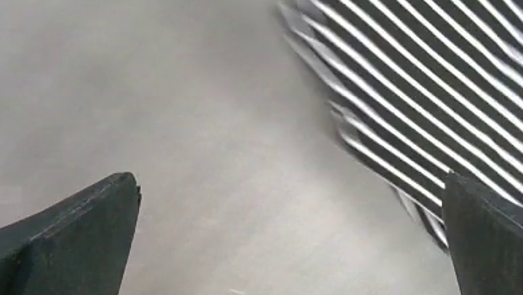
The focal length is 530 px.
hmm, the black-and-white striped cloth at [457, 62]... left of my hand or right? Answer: Right.
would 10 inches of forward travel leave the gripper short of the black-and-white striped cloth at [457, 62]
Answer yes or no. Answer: No.
